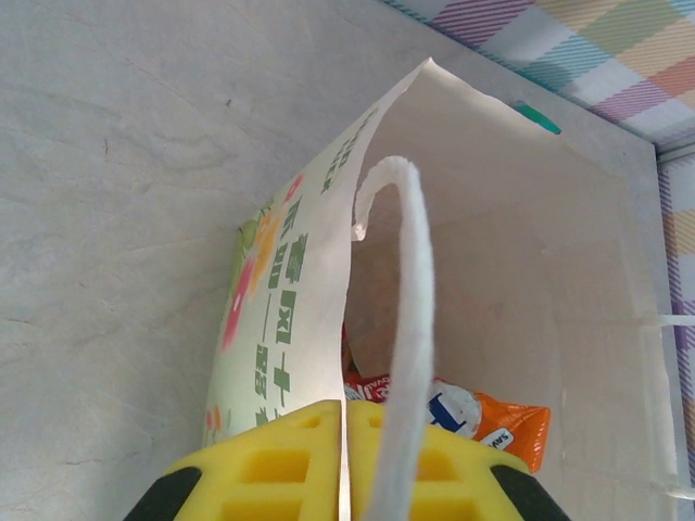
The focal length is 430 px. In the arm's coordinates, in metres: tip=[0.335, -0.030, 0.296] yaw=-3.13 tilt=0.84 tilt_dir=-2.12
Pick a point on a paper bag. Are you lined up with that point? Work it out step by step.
Paper bag: at (546, 308)
Going straight down, the gripper lands at: (160, 379)
Error right in the image ~ 0.179 m
Error up in the image ~ 0.042 m
Image right, in the arm's axes = (cos(yaw), sin(yaw)) = (cos(-3.13), sin(-3.13)) = (-1.000, -0.012)
Image up, in the arm's axes = (-sin(yaw), cos(yaw)) = (0.012, -1.000)
Move = error right * image right + error up * image up = 0.179 * (-1.000, -0.012) + 0.042 * (0.012, -1.000) = (-0.178, -0.044) m
New position = tip + move = (0.335, -0.030) + (-0.178, -0.044) = (0.157, -0.074) m
Distance to move = sqrt((-0.178)**2 + (-0.044)**2) = 0.183 m
Lined up (within 0.02 m)? 0.183 >= 0.02, so no
